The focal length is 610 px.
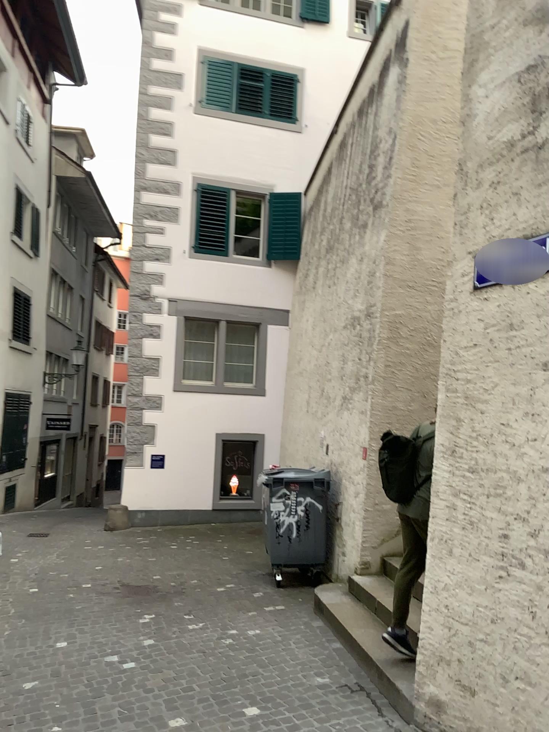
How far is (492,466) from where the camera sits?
130 inches

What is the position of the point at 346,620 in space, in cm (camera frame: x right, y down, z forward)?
(55, 200, 477)

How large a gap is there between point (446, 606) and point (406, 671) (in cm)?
83

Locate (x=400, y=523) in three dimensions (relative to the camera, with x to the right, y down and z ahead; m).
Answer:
(0.90, 1.15, 4.39)

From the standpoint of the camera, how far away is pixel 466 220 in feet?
12.3

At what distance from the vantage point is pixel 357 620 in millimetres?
4719

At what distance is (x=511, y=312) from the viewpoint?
332 cm

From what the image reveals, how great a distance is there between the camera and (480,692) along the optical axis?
10.4ft

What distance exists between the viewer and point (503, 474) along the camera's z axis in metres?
3.22

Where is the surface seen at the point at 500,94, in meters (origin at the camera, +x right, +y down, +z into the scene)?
(1.33, -1.59, 3.61)

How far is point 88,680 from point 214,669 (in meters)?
0.89

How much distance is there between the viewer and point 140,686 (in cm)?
424

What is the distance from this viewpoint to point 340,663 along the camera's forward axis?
4.48 meters

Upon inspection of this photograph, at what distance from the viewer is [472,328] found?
360cm
